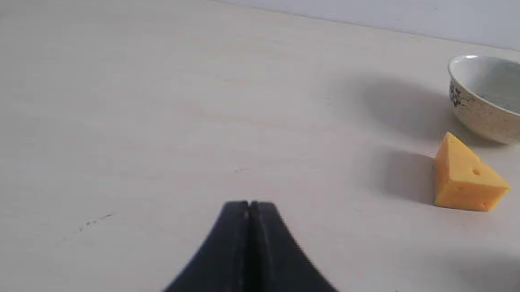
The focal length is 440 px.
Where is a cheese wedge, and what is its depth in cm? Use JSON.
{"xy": [468, 175], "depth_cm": 35.1}
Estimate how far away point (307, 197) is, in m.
0.363
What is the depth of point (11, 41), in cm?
51.1
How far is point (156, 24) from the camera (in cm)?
59.0
